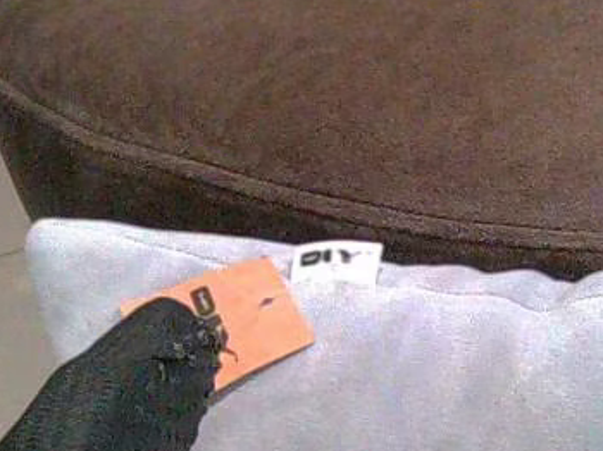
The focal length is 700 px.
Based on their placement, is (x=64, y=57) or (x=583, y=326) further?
(x=64, y=57)

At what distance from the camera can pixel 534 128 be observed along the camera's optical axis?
0.24m

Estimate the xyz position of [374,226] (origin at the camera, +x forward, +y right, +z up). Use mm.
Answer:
(254, 27, -1)

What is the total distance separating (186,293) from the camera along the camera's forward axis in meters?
0.23

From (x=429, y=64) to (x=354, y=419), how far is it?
0.454 ft

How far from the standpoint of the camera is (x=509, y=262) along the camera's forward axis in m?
0.24

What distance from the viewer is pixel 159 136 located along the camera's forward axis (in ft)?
0.97

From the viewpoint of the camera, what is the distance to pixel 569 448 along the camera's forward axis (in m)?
0.17

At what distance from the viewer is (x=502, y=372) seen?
186 millimetres

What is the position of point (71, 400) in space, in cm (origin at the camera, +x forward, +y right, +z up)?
(7.6, -2.4, -1.9)

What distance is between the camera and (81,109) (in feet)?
1.06

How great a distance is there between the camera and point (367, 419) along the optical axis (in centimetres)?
19.0

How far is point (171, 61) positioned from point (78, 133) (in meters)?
0.05

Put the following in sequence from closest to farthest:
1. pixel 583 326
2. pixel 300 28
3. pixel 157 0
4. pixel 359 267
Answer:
pixel 583 326, pixel 359 267, pixel 300 28, pixel 157 0

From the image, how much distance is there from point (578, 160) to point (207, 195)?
14.1 centimetres

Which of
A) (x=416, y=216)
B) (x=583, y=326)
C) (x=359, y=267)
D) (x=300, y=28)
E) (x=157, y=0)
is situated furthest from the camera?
(x=157, y=0)

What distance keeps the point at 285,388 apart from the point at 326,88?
12.1 cm

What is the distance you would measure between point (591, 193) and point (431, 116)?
6.3 centimetres

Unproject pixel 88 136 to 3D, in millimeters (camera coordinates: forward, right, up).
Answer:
(319, -91, 38)

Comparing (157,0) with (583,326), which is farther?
(157,0)

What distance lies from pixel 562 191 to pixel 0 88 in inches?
10.77

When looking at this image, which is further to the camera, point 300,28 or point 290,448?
point 300,28

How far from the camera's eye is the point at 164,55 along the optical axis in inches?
12.16
